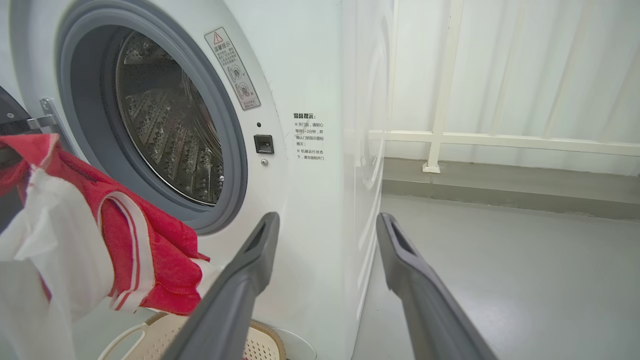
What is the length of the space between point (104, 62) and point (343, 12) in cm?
42.4

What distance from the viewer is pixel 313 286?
358 mm

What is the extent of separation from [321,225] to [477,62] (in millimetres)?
1121

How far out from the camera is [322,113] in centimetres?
23.1

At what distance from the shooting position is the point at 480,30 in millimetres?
929

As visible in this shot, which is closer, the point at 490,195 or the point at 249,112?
the point at 249,112

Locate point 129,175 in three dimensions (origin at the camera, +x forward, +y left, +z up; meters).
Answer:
(0.465, 0.362, 0.048)

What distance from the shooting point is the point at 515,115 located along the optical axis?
1.013 meters

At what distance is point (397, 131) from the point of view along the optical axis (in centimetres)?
116.8

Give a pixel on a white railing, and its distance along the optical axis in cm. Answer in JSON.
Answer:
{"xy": [499, 137], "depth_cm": 101.5}

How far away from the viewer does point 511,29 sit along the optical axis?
892 millimetres

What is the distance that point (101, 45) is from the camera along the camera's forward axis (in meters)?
0.352

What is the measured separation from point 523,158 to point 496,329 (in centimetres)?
92.4

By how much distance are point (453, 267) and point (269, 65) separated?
762 millimetres

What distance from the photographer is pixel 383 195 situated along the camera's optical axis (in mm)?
1152

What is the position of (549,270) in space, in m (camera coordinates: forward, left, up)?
(0.693, -0.685, -0.208)

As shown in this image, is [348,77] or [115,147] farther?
[115,147]

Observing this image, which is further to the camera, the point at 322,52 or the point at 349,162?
the point at 349,162
